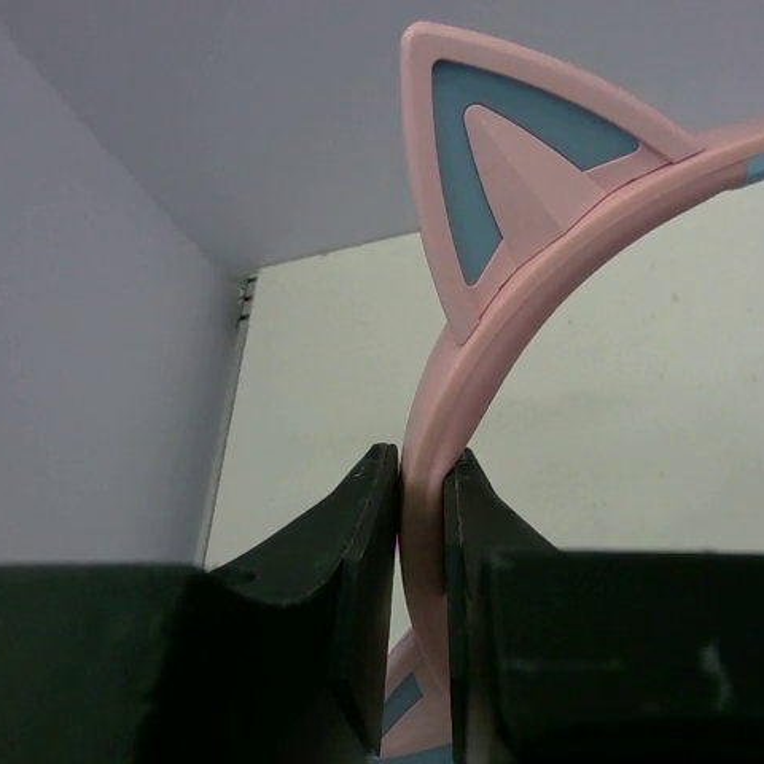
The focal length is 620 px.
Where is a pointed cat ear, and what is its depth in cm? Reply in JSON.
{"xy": [521, 139], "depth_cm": 10.7}
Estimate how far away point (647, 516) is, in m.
0.487
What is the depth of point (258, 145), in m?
0.620
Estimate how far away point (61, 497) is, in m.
0.494
